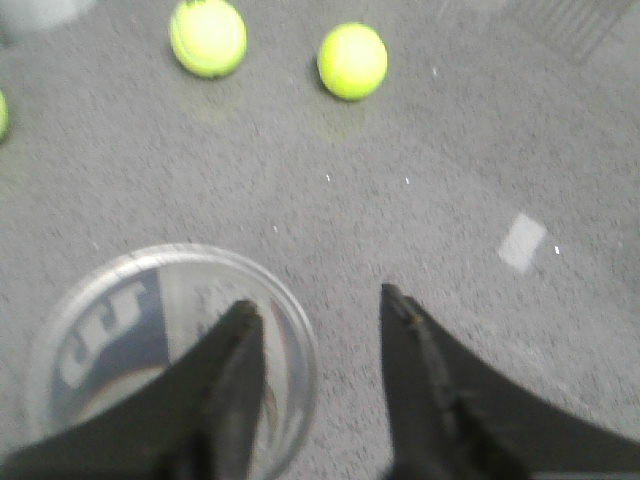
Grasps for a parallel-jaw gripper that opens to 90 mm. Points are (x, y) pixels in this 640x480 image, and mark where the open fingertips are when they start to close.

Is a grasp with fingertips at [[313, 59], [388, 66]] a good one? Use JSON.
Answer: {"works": true}

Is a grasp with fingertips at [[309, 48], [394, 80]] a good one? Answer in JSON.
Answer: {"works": true}

